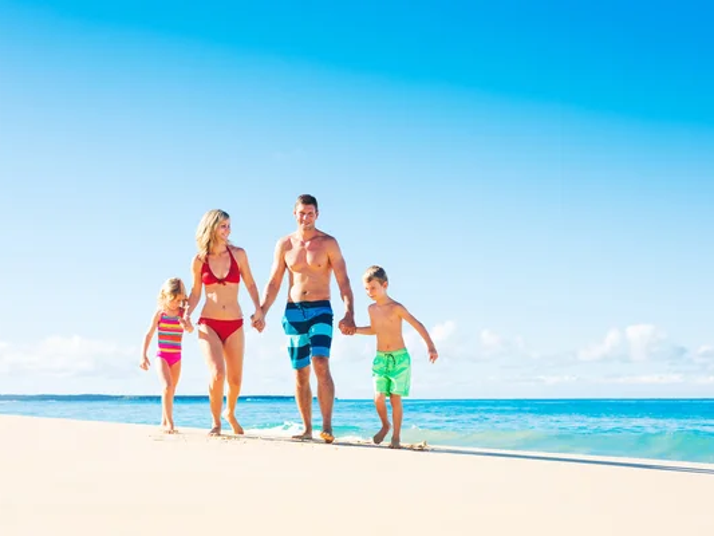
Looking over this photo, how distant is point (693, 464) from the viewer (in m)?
7.55

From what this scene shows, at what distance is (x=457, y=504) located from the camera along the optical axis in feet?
12.6

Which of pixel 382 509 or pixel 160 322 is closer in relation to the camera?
pixel 382 509

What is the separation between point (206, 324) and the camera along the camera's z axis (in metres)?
7.34

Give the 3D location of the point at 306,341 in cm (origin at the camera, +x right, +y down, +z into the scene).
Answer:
(-50, 72, 740)

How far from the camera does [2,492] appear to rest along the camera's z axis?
3807 mm

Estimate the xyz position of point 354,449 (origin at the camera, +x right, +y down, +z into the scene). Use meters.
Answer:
(-0.02, 1.57, 6.50)

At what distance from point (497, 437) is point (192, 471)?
39.1 ft

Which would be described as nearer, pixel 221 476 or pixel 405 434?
pixel 221 476

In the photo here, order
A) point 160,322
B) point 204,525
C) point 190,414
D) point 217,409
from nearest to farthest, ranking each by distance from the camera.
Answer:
point 204,525 < point 217,409 < point 160,322 < point 190,414

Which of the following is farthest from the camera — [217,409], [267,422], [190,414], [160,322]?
[190,414]

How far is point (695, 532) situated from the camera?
3.45 metres

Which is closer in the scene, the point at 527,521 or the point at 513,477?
the point at 527,521

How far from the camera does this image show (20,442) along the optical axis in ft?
20.8

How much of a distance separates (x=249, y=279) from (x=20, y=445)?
260 centimetres

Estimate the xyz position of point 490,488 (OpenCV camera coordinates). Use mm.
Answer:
(795, 1308, 4443)

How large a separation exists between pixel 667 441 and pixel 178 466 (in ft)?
46.0

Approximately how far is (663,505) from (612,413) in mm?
38756

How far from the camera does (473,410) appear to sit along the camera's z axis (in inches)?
1651

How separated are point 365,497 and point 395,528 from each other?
2.41 ft

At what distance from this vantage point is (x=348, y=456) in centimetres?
585

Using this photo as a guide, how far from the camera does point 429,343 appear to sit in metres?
7.69

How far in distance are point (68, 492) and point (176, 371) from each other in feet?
16.0
